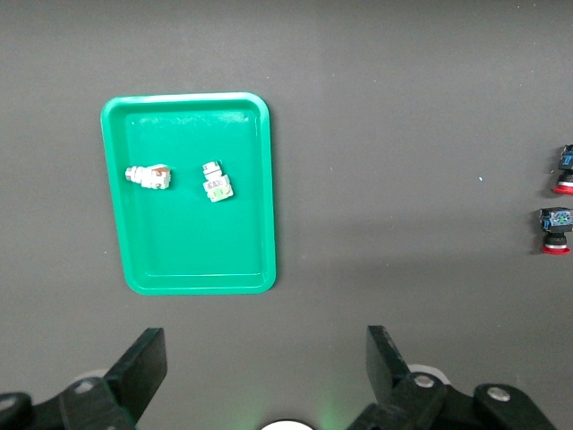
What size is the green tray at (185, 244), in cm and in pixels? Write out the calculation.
Real span ≈ 33.1 cm
Edge pixels: (184, 95), (192, 293)
Span in pixels = √((192 − 184)² + (293 − 95)²) = 198 px
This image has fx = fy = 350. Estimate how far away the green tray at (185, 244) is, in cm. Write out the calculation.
Depth = focal length × real span / span in pixels = 350 × 33.1 / 198 = 58.5 cm
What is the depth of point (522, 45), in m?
0.52
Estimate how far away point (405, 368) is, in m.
0.12
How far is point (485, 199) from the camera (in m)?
0.58
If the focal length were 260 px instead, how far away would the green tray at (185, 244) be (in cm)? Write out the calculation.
Depth = focal length × real span / span in pixels = 260 × 33.1 / 198 = 43.5 cm
